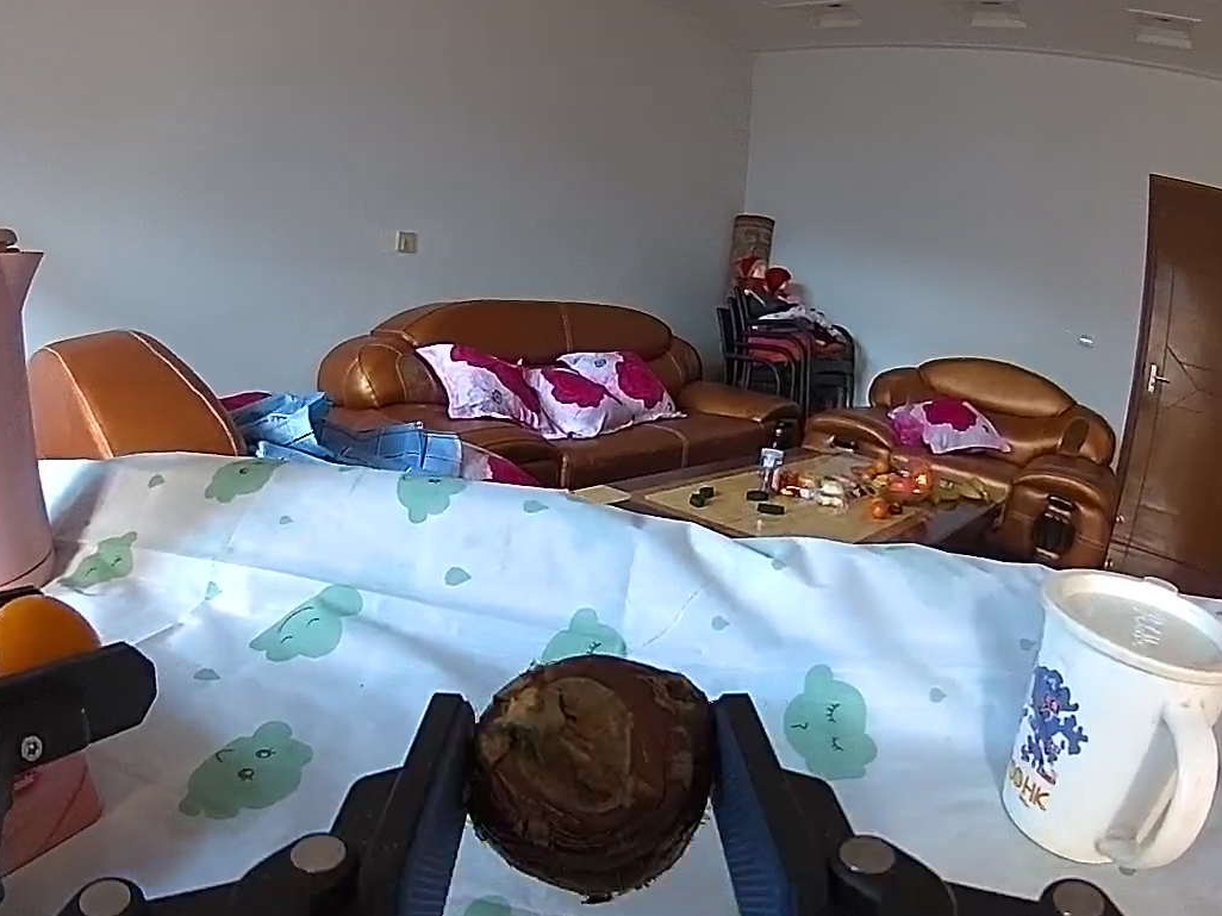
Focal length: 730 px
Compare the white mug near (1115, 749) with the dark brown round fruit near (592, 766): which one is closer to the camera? The dark brown round fruit.
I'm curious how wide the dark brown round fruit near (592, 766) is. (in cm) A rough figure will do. 4 centimeters.
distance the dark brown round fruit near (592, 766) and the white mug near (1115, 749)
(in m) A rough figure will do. 0.22 meters.
